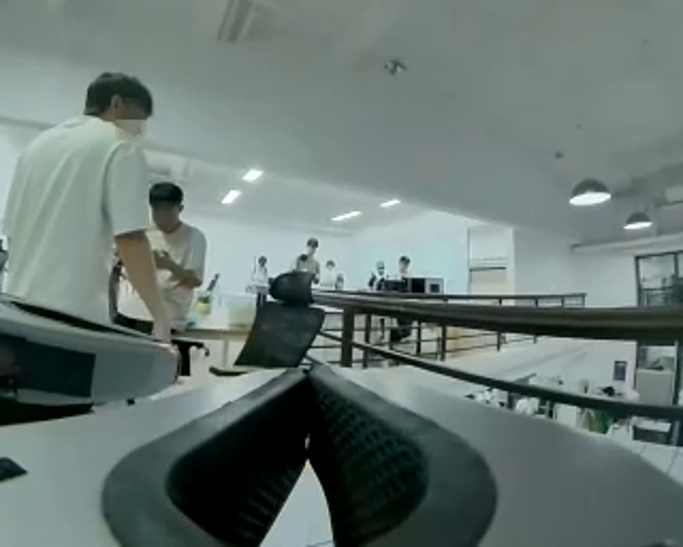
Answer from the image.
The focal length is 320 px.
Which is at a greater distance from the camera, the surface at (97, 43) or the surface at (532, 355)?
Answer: The surface at (532, 355)
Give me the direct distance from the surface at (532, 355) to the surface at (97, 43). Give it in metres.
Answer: Roughly 7.01 m
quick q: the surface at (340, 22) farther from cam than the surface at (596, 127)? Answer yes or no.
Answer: No
